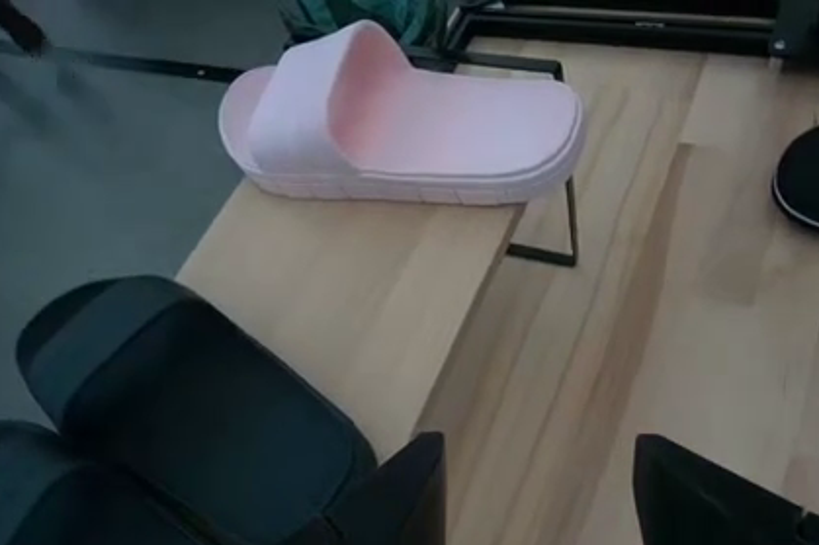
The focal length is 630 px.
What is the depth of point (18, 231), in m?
2.027
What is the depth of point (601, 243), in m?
0.520
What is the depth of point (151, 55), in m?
2.369
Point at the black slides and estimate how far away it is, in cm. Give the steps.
Position in the image: (188, 419)
Edges: (137, 476), (247, 336)
Size in pixels = √((247 - 137)² + (476 - 336)²) = 178 px
Physical size ≈ 8.3 cm
Distance from the camera = focal length · physical size / size in pixels = 630 · 8.3 / 178 = 29.4 cm
